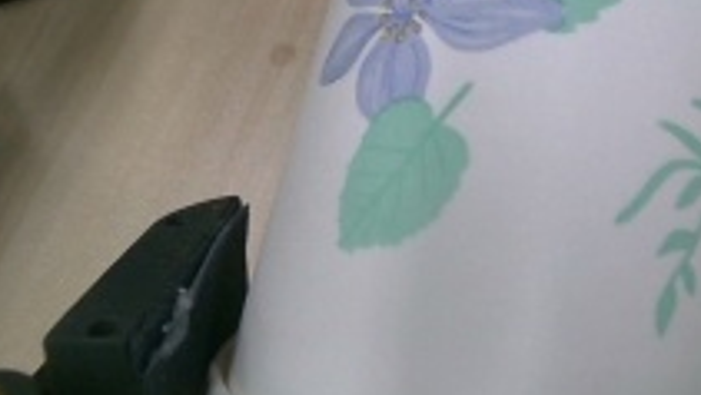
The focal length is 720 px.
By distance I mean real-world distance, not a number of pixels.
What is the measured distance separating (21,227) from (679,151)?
0.467 feet

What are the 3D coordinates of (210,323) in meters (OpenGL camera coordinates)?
(-0.014, -0.013, -0.077)

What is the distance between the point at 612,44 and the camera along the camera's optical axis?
0.053 m

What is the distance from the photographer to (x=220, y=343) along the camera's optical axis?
0.261ft

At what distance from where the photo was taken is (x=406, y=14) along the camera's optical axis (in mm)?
60

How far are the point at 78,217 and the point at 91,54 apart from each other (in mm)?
42

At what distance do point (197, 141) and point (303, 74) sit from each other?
2.9 cm

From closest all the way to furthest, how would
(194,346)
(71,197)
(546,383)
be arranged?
(546,383) → (194,346) → (71,197)

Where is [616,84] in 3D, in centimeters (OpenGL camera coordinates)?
(2.0, 0.9, -5.3)

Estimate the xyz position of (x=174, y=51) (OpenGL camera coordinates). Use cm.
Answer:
(-4.2, 3.5, -17.6)

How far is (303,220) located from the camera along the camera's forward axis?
0.208 ft

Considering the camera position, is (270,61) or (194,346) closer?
(194,346)

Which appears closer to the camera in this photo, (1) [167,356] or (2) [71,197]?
(1) [167,356]

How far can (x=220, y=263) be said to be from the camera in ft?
0.268

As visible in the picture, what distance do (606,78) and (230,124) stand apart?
123mm

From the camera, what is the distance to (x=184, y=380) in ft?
0.228

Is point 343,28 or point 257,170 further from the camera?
point 257,170

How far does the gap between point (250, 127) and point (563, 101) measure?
120 millimetres

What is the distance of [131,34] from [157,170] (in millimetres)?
39

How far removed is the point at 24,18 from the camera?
0.183m

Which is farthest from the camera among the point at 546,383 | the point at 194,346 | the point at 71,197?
the point at 71,197

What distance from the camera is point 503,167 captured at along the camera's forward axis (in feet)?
0.177

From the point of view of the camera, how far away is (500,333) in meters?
0.052
